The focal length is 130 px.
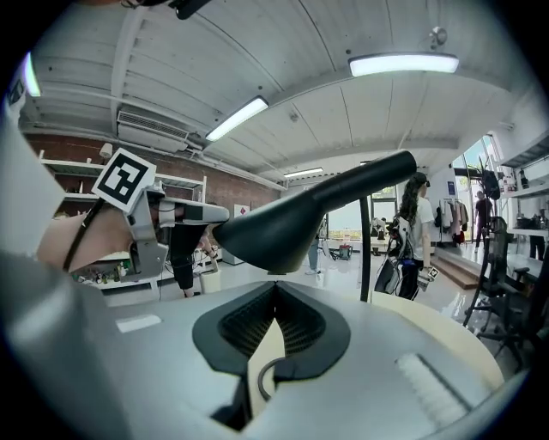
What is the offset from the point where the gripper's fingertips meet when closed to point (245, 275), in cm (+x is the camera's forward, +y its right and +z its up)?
(195.8, -51.5, -89.9)

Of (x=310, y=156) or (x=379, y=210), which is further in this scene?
(x=379, y=210)

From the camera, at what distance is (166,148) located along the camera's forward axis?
1.651 meters

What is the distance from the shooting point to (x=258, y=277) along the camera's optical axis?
203.0 centimetres

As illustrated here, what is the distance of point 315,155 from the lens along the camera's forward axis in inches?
101.30

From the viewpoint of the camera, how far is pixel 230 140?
2.108 metres

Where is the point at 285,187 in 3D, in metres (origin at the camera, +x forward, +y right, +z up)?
(4.402, 0.300, 1.090)

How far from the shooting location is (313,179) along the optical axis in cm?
404.5

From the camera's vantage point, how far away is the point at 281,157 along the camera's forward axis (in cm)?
285.3

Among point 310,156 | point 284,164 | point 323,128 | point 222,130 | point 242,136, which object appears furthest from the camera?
point 284,164

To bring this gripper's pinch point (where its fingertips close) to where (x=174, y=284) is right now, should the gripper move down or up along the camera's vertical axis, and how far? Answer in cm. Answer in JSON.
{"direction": "down", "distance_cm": 89.5}

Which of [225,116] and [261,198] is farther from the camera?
[261,198]

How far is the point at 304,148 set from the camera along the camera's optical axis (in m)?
2.413

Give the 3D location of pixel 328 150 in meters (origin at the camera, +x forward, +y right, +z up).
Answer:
(2.418, 1.075, 1.427)

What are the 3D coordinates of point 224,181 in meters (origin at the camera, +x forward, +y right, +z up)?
(2.905, -1.247, 0.895)

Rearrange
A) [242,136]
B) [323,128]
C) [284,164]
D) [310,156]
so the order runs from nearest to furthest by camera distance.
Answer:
[323,128]
[242,136]
[310,156]
[284,164]

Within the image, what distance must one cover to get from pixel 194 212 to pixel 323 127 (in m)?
2.319

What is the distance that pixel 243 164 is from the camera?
10.441 ft

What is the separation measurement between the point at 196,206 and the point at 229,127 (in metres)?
1.728

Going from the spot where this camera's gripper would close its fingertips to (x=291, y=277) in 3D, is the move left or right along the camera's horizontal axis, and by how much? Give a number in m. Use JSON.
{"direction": "right", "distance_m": 0.260}

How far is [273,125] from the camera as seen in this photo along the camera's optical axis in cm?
175.6

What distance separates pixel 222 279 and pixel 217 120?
2433 mm

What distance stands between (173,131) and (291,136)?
1931mm

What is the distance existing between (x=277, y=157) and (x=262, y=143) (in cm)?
66.8

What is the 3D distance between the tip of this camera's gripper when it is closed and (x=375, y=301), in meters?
0.575

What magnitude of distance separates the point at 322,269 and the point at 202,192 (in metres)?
2.610

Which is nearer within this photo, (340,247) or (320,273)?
(320,273)
